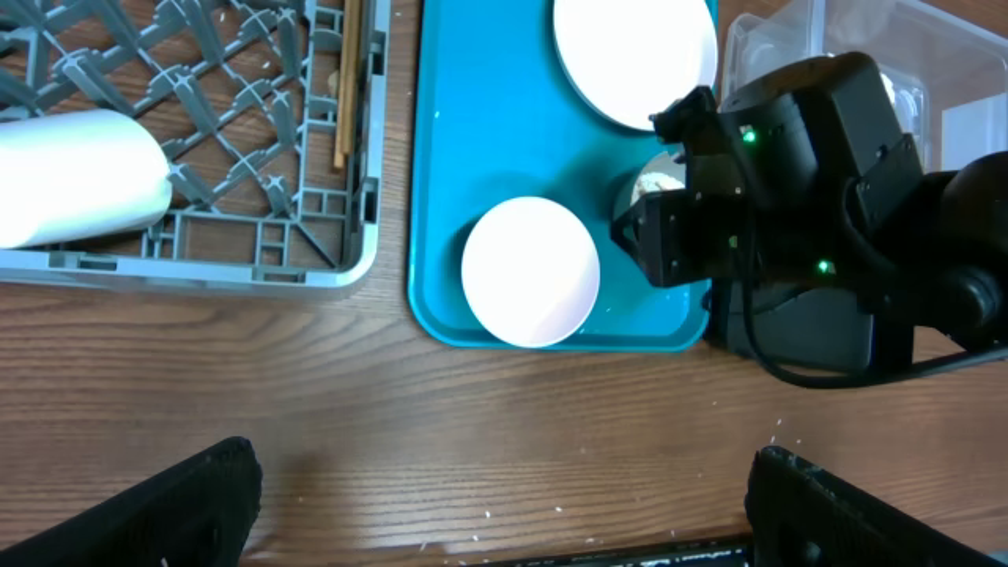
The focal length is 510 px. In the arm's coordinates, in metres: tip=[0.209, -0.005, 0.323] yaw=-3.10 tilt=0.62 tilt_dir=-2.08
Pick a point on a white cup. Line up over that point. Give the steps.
White cup: at (529, 257)
Going straight down, the gripper lands at: (355, 350)
Offset right in the image ≈ 0.138 m
Offset up in the image ≈ 0.079 m
Image right, in the arm's axes = (cos(yaw), sin(yaw)) = (cos(-3.10), sin(-3.10)) = (-0.999, -0.042)
Image up, in the arm's axes = (-sin(yaw), cos(yaw)) = (0.042, -0.999)
Move = offset right × image right + offset up × image up = 0.138 × (-0.999, -0.042) + 0.079 × (0.042, -0.999) = (-0.135, -0.085) m
Target = tip + move = (0.209, -0.005) + (-0.135, -0.085) = (0.074, -0.090) m
Distance to move = √((-0.135)² + (-0.085)²) = 0.160 m
Lined up already (within 0.02 m)? 0.160 ≥ 0.02, so no
